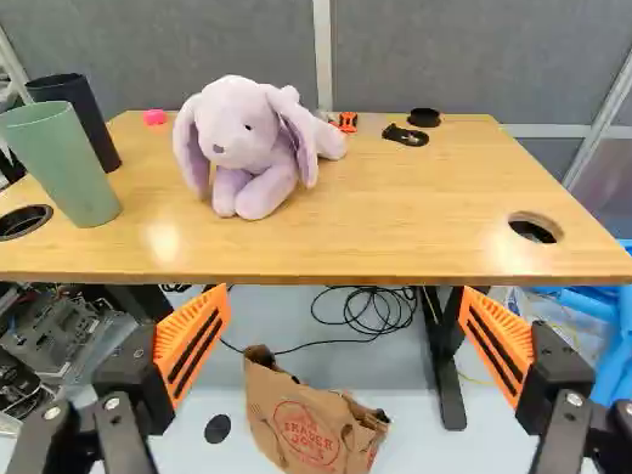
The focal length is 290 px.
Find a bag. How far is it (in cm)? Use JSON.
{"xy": [311, 435], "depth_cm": 67.2}
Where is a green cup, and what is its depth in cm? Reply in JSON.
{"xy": [61, 164], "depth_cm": 36.9}
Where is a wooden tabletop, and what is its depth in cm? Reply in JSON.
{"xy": [387, 224], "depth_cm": 45.7}
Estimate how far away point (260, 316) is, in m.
1.136
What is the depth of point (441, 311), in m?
1.107
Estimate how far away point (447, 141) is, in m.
0.698
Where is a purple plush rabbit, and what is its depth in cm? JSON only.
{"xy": [246, 145], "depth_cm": 38.5}
